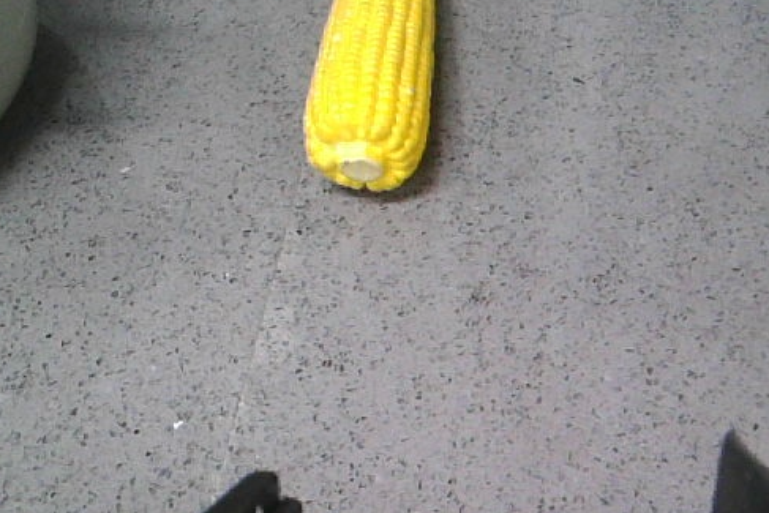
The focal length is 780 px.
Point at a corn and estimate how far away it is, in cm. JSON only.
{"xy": [370, 92], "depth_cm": 31.2}
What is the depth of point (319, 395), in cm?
28.8
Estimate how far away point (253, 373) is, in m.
0.29
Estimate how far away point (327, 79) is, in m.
0.32
